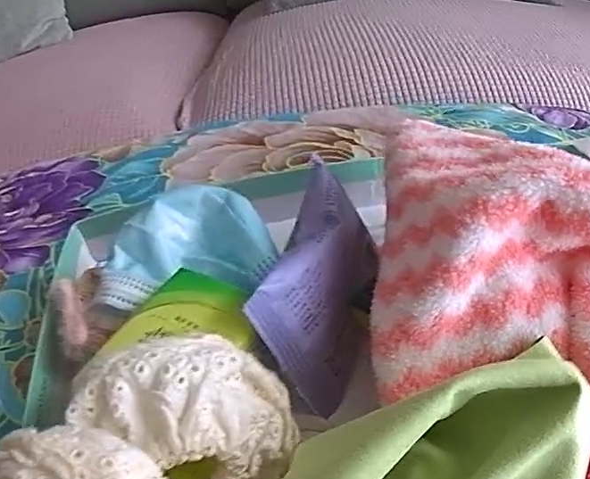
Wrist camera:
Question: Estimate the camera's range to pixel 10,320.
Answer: 284 millimeters

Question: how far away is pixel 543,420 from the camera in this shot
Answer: 132 millimeters

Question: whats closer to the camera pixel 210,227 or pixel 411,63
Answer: pixel 210,227

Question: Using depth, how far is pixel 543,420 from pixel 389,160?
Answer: 125 millimeters

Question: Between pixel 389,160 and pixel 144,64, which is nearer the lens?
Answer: pixel 389,160

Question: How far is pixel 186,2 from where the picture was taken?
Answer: 924 millimeters

